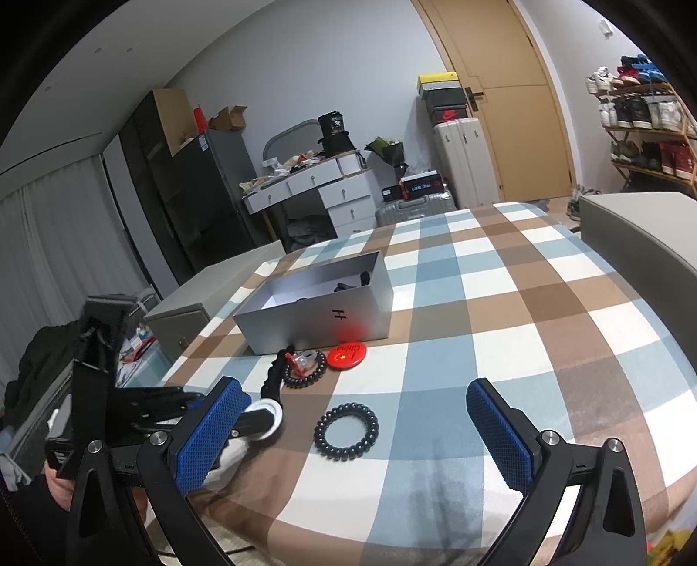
is there a white disc here
True or false? True.
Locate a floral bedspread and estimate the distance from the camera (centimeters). This image doesn't seem to have a floral bedspread in it.
Distance of the point at [278, 172] relative to the point at [414, 514]? Tell me briefly. Somewhere around 203.1 cm.
